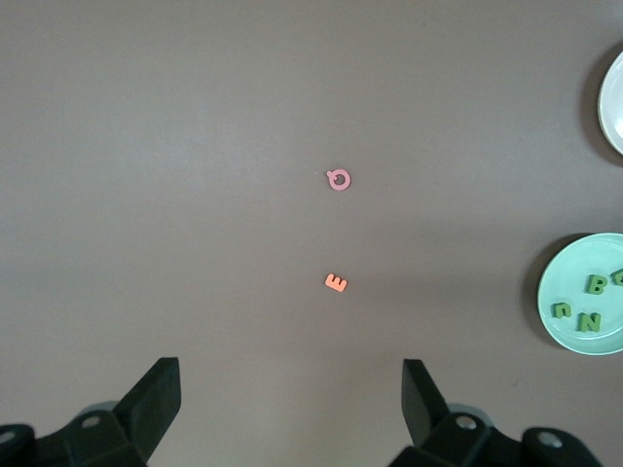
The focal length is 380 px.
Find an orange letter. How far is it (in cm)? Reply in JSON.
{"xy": [336, 284], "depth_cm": 61.9}
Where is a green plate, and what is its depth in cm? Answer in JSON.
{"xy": [565, 272], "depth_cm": 60.8}
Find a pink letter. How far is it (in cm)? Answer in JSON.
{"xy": [338, 178], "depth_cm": 60.0}
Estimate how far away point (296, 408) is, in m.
0.657
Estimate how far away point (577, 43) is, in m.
0.566
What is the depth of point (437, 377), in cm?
64.3
